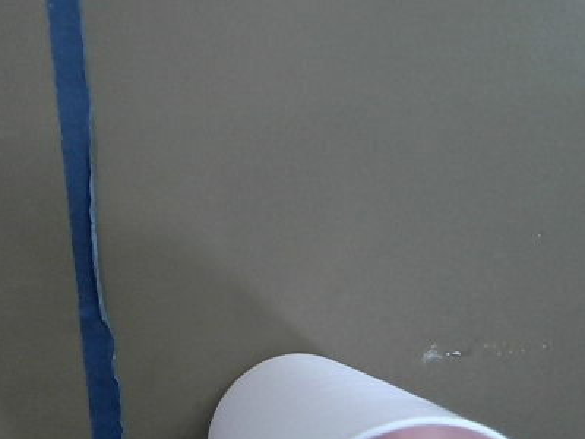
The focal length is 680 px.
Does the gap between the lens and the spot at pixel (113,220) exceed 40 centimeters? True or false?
false

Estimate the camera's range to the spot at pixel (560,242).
~25.9 centimeters

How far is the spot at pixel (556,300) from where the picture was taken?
~26.1 centimeters

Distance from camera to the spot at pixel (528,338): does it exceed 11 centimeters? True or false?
true

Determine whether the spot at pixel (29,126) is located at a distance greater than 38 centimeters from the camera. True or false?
false

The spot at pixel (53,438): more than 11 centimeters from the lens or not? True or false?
true

